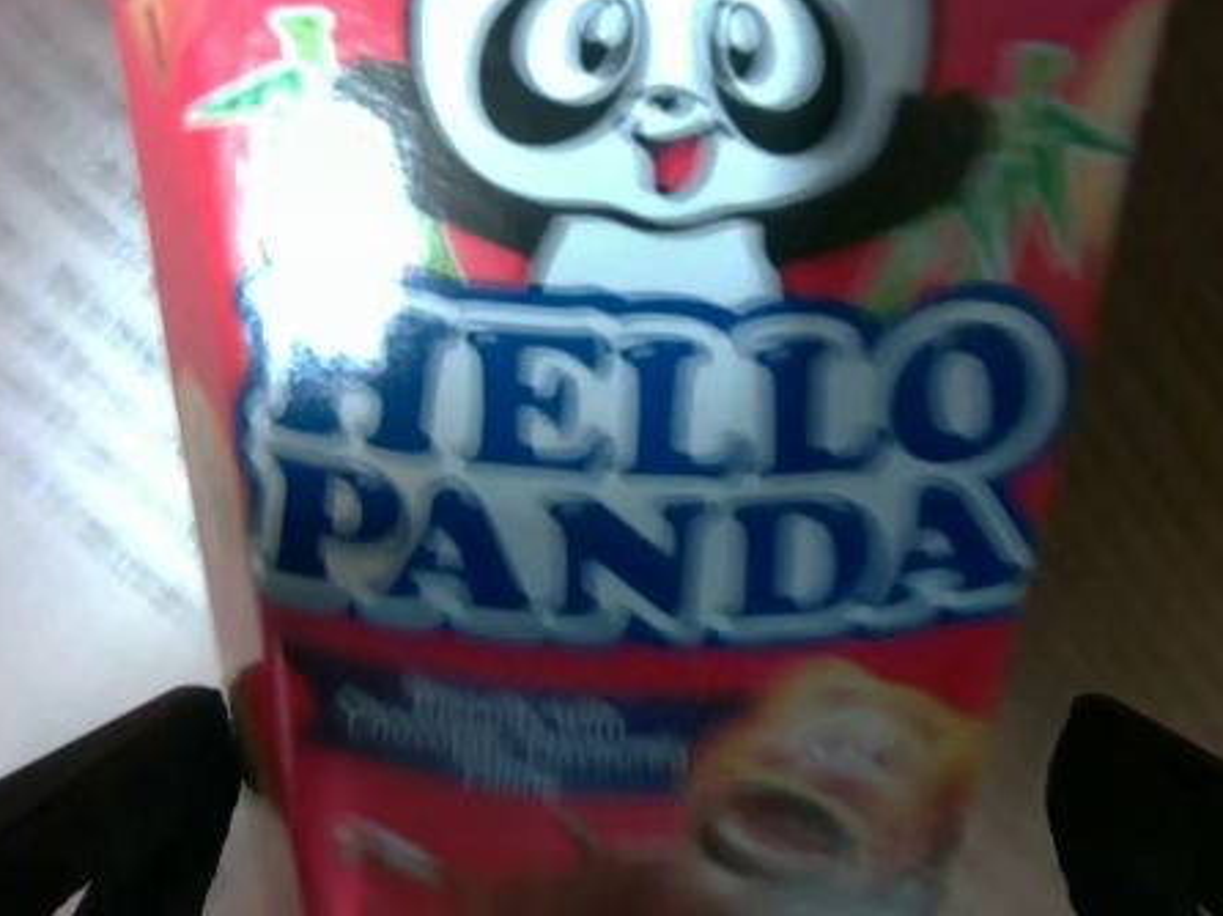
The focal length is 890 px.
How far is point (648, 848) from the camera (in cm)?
7.6
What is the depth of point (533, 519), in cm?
6.3
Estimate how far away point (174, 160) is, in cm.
5.6
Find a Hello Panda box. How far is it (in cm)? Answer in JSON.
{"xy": [634, 201], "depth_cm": 5.5}
